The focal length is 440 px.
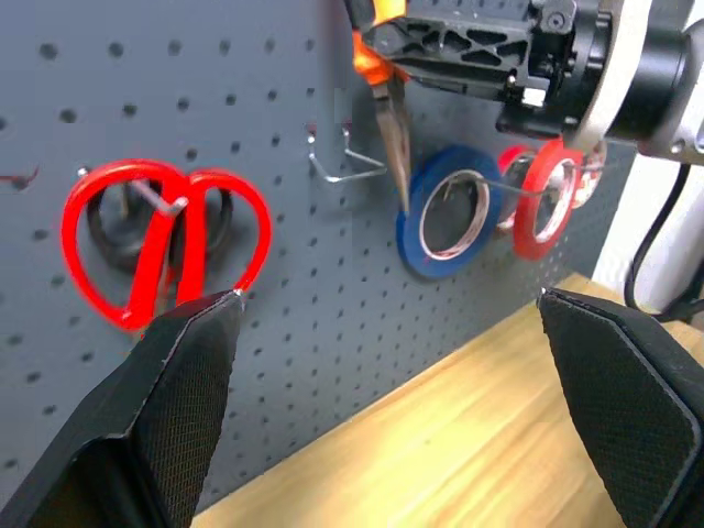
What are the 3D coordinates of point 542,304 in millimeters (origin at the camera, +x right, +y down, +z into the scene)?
(47, 10, 106)

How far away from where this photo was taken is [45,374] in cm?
22.6

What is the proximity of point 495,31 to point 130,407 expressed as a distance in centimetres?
19.2

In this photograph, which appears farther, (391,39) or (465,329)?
(465,329)

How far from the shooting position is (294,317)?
0.316 metres

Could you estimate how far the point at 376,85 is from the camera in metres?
0.230

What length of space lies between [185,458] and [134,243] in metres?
0.161

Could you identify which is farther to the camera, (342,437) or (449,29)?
(342,437)

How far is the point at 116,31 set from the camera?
0.597ft

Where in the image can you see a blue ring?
[446, 216]

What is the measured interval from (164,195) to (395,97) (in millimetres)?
132

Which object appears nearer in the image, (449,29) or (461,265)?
(449,29)

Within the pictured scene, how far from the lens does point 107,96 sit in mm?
188

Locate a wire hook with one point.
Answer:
[347, 166]

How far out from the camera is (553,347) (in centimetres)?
10.0

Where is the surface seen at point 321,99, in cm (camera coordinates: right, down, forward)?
(-1.7, -9.6, 25.2)

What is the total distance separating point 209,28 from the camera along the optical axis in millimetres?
203

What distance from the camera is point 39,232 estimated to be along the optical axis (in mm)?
196

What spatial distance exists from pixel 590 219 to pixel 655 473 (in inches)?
24.19
